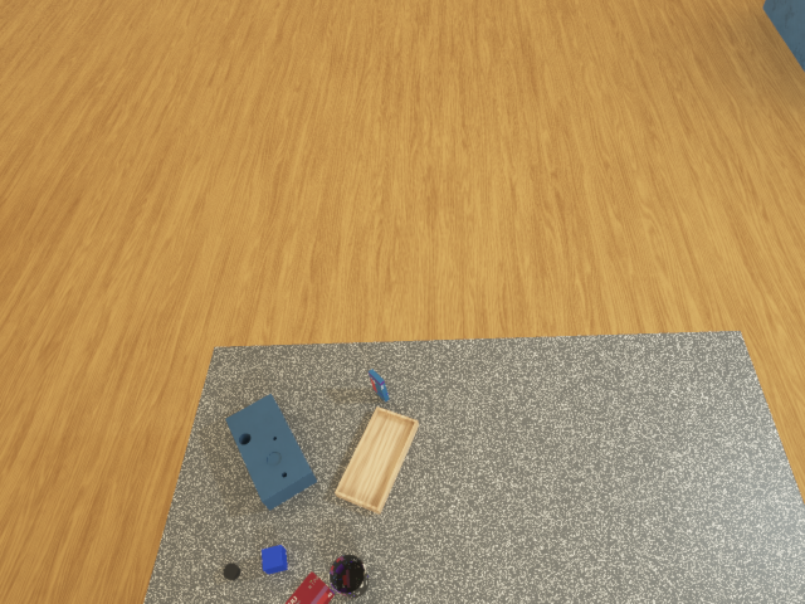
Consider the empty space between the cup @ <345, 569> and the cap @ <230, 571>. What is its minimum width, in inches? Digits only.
6.4

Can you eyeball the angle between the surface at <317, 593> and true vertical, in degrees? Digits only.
90

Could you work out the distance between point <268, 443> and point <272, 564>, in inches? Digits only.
7.9

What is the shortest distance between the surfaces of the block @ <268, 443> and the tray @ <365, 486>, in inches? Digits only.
1.7

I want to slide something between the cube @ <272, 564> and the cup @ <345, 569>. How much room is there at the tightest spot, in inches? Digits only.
3.3

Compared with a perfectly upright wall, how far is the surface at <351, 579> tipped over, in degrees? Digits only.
90

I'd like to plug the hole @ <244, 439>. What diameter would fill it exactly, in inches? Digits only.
0.9

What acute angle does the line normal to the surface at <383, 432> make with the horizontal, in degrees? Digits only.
90

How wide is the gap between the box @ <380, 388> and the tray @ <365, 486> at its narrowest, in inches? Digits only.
0.8

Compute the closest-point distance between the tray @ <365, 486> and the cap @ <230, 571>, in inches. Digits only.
7.5

